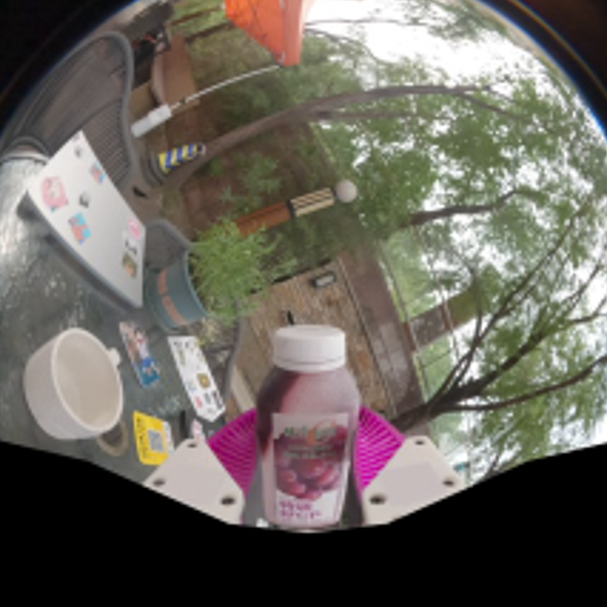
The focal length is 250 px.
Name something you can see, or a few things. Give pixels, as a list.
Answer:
- glass-topped table [61, 289]
- potted plant [223, 269]
- wooden fence [374, 303]

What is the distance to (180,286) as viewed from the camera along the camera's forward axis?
0.426 metres

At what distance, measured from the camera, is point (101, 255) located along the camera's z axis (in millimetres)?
281

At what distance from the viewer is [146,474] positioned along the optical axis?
0.728ft

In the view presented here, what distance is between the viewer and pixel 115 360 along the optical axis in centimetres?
19.5
